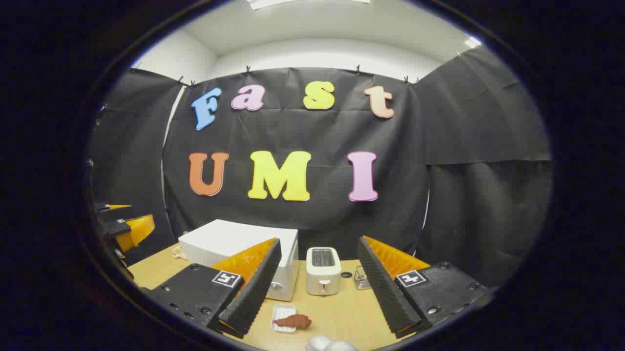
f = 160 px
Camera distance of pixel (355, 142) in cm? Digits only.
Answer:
85.5
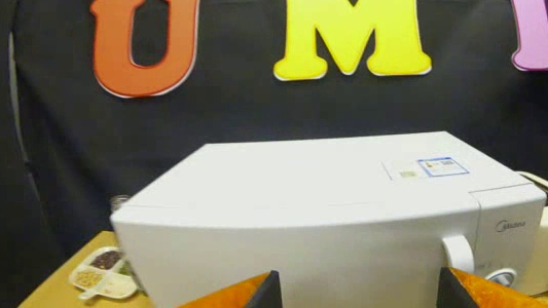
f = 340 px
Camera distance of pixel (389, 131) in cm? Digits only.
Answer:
67.7
